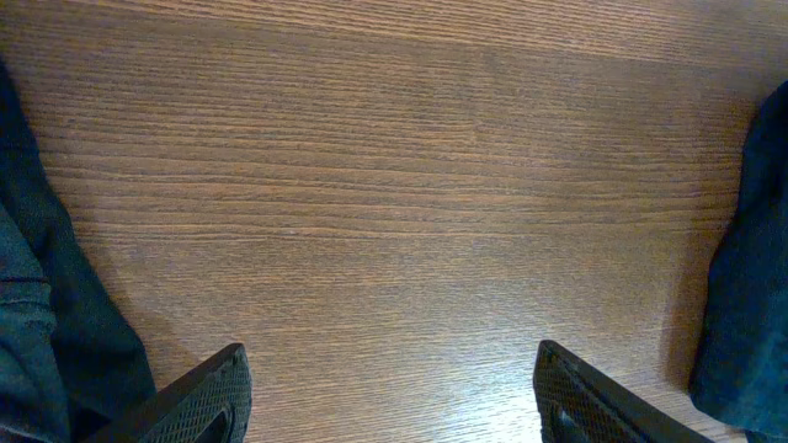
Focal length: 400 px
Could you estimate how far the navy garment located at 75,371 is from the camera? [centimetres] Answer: 17 cm.
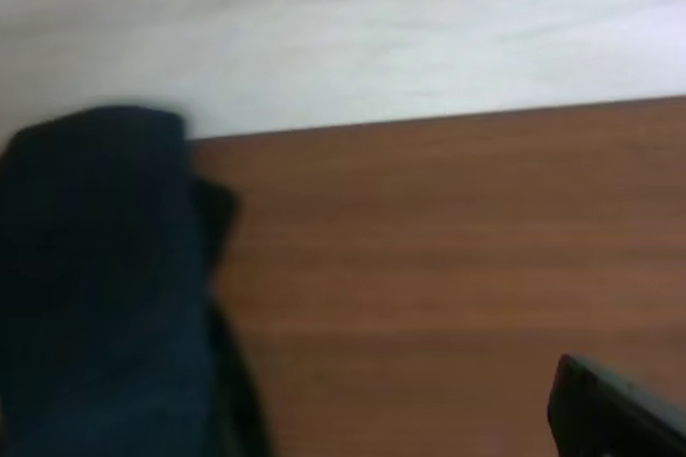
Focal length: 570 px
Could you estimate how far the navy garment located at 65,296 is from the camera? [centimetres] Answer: 32 cm.
